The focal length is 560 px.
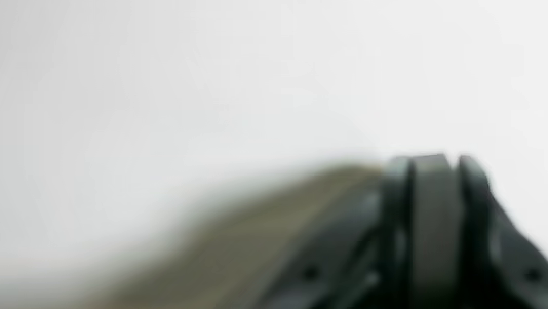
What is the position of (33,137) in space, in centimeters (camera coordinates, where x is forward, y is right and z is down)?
(9.8, -3.5, -0.2)

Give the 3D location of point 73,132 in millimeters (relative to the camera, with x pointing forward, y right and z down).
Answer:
(100, -30, -3)

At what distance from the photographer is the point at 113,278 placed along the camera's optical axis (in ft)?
0.364

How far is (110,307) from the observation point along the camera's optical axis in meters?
0.113

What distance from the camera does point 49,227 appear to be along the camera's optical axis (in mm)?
104

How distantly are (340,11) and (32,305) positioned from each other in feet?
0.244

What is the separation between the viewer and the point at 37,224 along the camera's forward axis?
0.103 m

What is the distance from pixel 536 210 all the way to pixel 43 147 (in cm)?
11.0

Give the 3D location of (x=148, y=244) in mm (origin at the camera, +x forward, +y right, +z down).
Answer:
(110, -22, 17)

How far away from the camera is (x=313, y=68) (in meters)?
0.106

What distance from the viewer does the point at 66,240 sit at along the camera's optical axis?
0.105 m

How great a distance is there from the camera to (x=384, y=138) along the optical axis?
0.116 meters

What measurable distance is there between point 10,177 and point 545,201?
116mm

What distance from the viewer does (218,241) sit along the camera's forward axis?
11.4 centimetres

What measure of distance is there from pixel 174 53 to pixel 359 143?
0.124ft

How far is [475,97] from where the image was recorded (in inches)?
4.65
